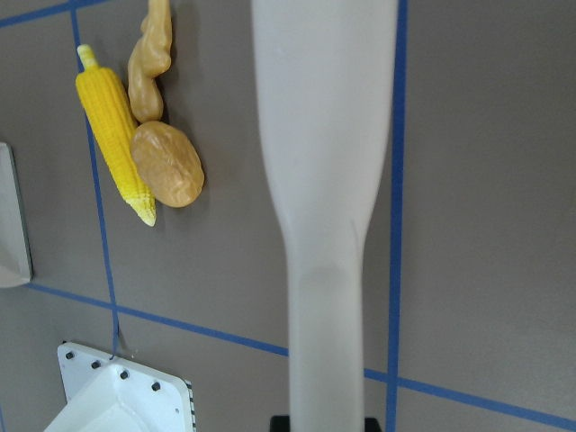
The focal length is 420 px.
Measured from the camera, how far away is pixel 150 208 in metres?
0.474

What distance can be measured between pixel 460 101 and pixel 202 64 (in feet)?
0.836

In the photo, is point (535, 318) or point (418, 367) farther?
point (418, 367)

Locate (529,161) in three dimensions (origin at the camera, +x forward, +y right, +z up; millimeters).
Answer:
(309, 179, 40)

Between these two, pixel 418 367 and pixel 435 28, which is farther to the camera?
pixel 418 367

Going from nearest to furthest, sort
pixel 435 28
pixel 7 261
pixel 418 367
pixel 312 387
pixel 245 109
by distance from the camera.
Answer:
1. pixel 312 387
2. pixel 435 28
3. pixel 418 367
4. pixel 245 109
5. pixel 7 261

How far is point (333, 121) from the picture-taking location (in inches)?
5.95

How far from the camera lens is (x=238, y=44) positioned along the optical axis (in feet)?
1.322

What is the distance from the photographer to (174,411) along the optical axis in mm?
551

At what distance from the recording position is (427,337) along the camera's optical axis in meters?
0.377

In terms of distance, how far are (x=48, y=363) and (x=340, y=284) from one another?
739 mm

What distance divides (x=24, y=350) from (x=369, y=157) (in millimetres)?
807

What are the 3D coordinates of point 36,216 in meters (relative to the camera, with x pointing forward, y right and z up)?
(0.627, -0.381, -0.003)

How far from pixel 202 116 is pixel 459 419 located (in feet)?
1.270

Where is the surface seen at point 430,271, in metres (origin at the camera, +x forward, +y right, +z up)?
(0.362, 0.123, -0.049)

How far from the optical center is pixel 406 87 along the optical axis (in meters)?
0.339

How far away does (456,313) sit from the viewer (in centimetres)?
35.9

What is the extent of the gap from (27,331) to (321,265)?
0.753 m

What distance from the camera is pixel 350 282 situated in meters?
0.154

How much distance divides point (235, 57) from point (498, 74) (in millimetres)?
235

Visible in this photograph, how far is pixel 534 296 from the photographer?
32.8 centimetres

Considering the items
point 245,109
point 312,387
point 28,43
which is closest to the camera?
point 312,387
